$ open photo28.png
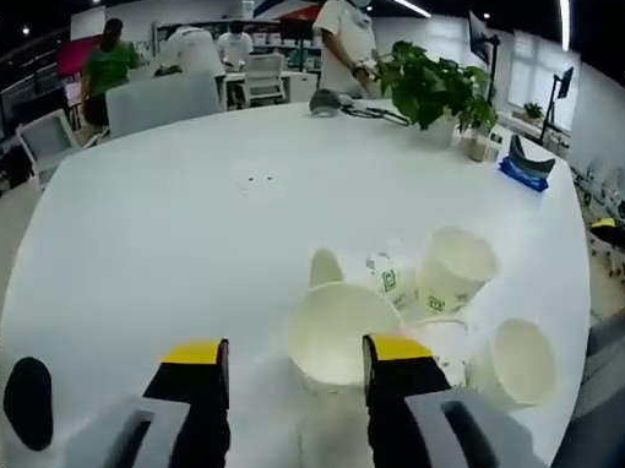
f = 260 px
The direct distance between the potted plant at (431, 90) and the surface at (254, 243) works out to 58.6 centimeters.
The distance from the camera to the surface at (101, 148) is 59.6 centimeters.
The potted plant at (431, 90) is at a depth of 54.4 centimeters.
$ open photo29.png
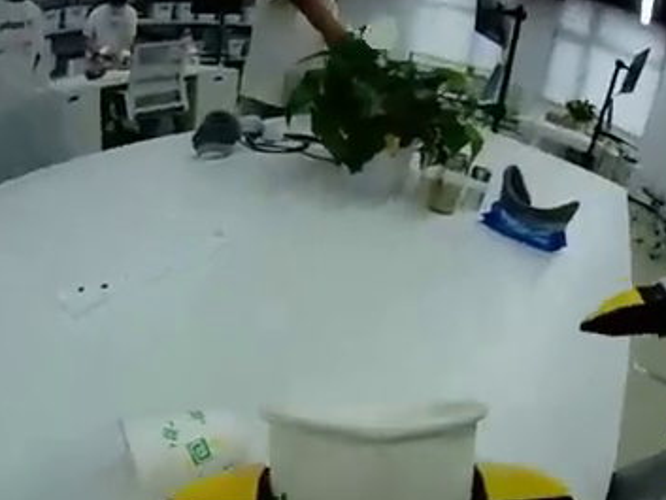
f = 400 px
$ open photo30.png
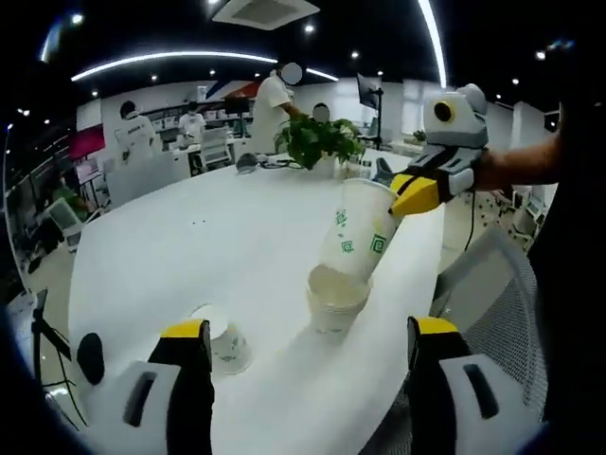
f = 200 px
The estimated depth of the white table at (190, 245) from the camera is 43.5 centimeters.
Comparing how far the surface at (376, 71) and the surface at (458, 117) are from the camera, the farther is the surface at (376, 71).
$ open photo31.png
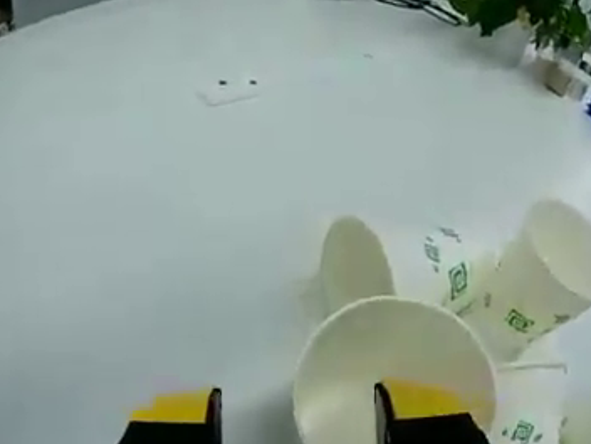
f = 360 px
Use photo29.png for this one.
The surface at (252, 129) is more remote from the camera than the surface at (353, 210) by 33.6 centimeters.
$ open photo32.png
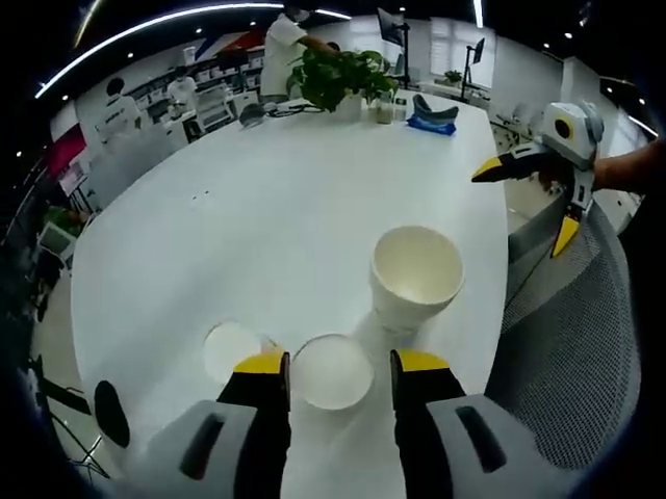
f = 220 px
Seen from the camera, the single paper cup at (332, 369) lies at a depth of 10.4 centimeters.
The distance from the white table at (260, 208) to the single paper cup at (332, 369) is 33.1 centimeters.
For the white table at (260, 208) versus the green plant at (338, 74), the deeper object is the green plant.
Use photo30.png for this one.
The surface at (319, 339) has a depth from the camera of 25.2 centimeters.
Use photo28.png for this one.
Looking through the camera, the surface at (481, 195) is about 47.3 centimeters away.
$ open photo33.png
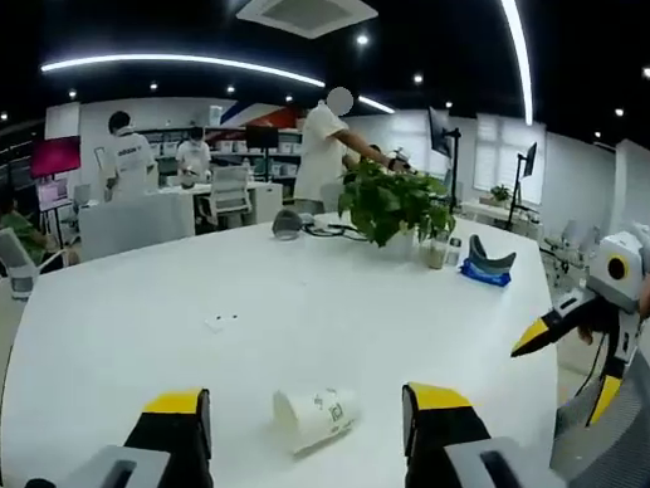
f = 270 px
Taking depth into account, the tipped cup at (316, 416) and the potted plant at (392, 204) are 60.7 centimeters apart.
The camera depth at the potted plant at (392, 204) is 72.5 centimeters.
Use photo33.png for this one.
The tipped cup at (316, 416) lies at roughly 22.4 centimeters from the camera.
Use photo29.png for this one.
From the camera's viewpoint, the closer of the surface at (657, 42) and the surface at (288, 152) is the surface at (288, 152).
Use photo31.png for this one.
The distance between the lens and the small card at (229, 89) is 36.5 centimeters.
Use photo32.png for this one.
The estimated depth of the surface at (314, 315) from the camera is 23.8 centimeters.
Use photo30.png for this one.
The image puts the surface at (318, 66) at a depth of 430.2 centimeters.
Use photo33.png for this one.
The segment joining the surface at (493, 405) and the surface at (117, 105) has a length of 543.4 centimeters.
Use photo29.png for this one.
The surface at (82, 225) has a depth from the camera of 57.7 centimeters.
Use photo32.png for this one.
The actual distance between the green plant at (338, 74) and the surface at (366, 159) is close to 33.8 centimeters.
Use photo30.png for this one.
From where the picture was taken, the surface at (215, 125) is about 432.4 centimeters away.
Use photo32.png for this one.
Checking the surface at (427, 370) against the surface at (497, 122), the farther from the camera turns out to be the surface at (497, 122).
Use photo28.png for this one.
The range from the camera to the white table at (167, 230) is 32.2 centimeters.
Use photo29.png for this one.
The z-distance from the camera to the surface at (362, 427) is 7.6 centimeters.
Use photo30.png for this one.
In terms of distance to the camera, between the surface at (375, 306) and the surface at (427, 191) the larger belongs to the surface at (375, 306).
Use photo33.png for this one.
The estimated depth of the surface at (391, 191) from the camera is 75.5 centimeters.
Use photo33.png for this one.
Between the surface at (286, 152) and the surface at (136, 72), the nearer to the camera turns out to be the surface at (136, 72).
